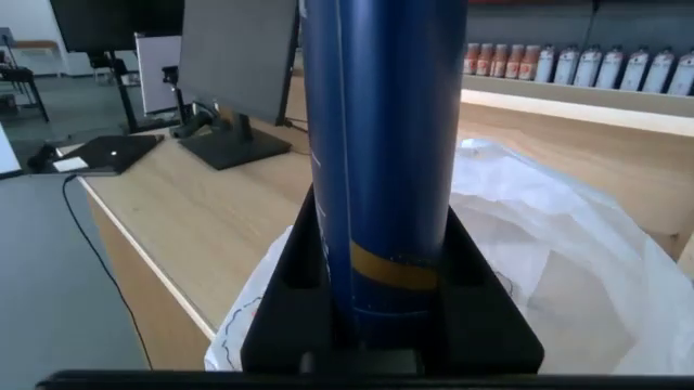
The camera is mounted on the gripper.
Input: Give me the depth of point <527, 183>. Measure in cm. Return JSON.
Output: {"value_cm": 26.1}
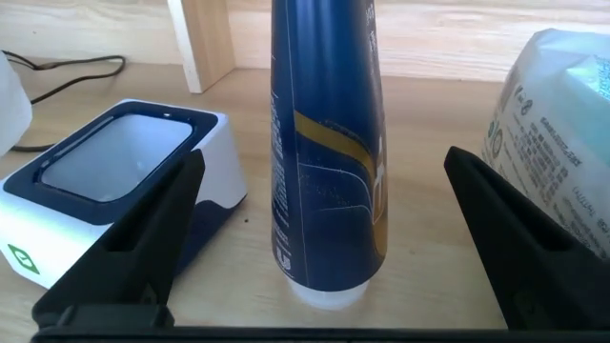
Input: Give me the depth of point <587, 222>. Measure in cm. Return JSON.
Output: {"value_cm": 9.3}
